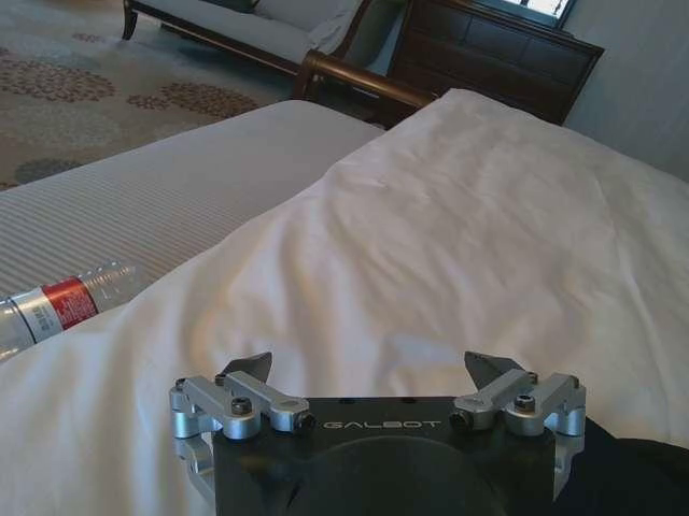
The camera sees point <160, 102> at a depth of 2212 mm.
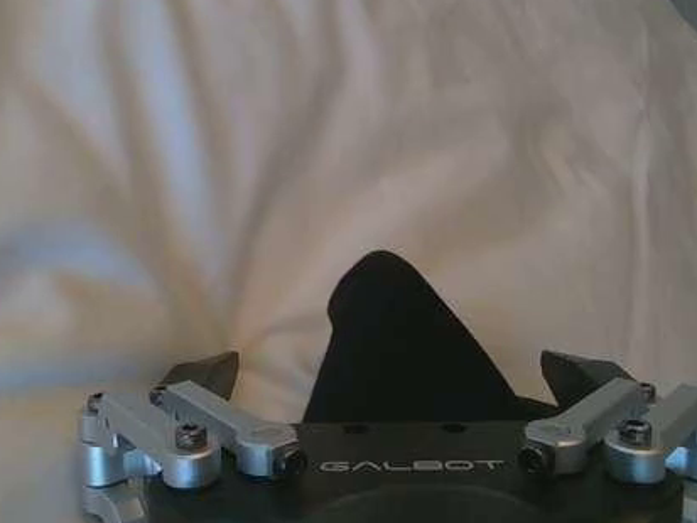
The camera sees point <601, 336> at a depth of 309 mm.
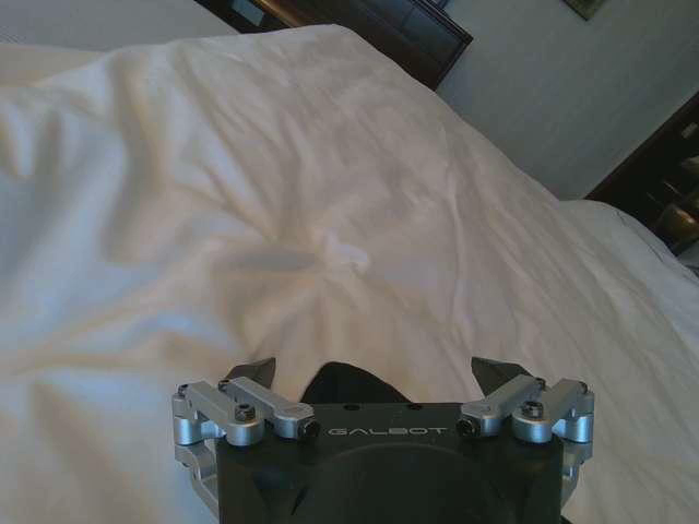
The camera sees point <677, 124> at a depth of 2967 mm.
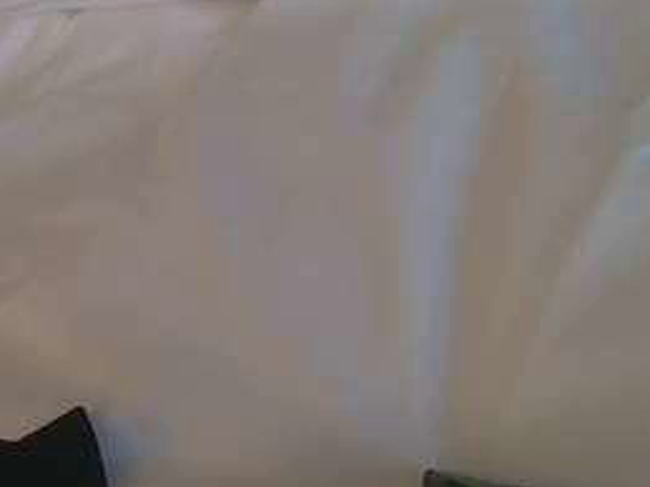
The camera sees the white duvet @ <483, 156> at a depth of 273 mm.
